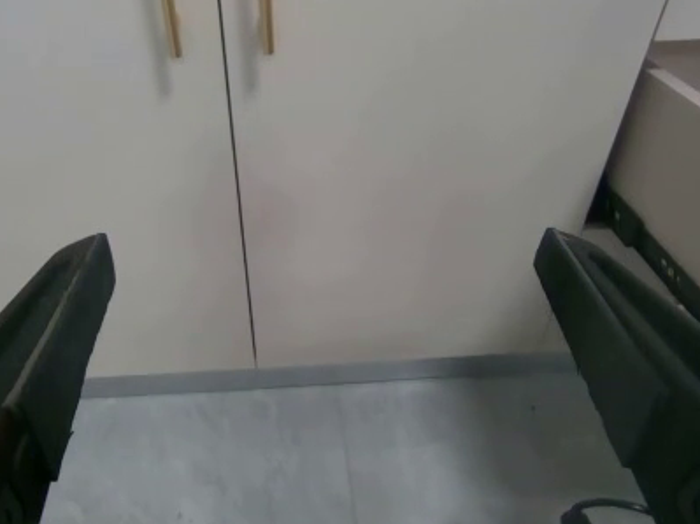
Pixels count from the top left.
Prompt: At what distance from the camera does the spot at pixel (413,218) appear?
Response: Close to 0.677 metres.

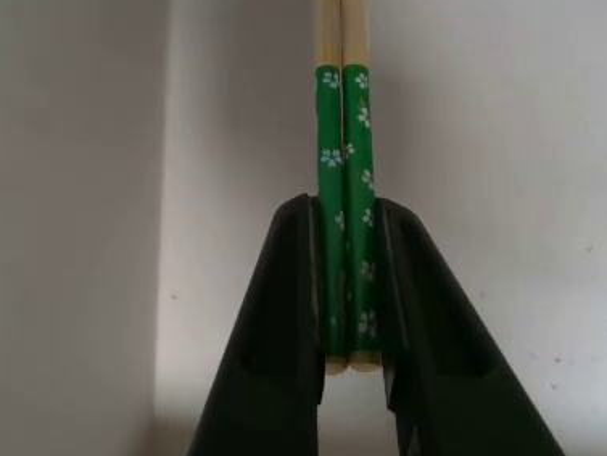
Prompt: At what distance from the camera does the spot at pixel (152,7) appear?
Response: Close to 0.232 metres.

